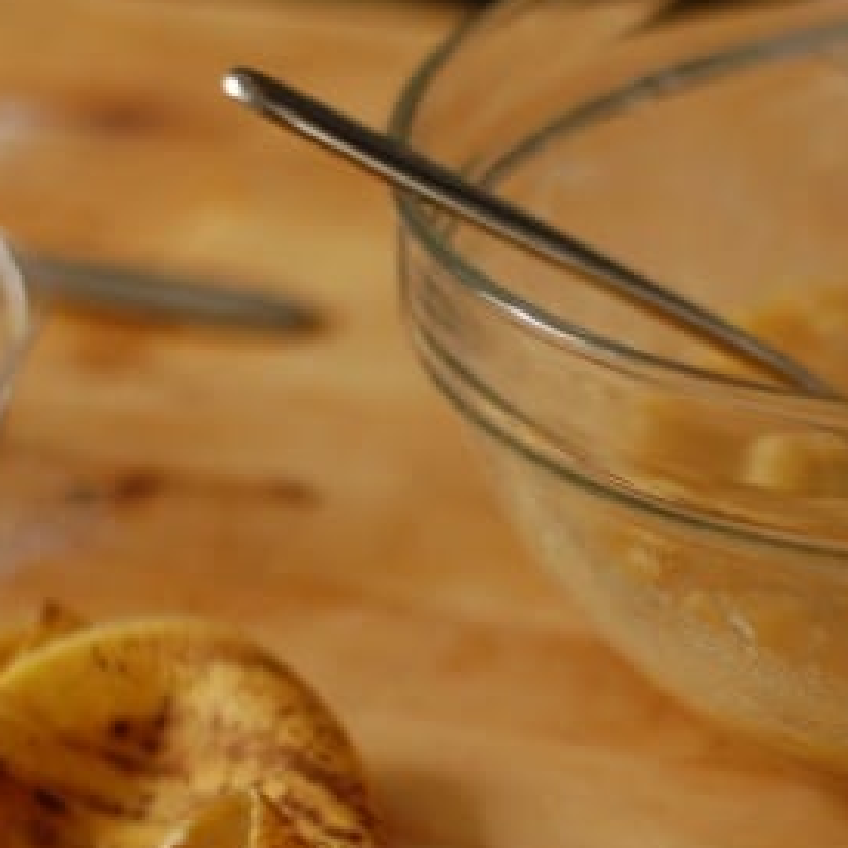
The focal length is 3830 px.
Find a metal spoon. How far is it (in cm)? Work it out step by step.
Pixel: (502, 218)
Edges: (230, 75), (830, 391)
Apparent span = sqrt((830 - 230)^2 + (391 - 75)^2) = 678 px
True span: about 10.5 cm
Depth = focal length * true span / apparent span = 3830 * 10.5 / 678 = 59.3 cm
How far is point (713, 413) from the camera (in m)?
0.558
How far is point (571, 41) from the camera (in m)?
0.700
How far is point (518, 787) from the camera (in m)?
0.627
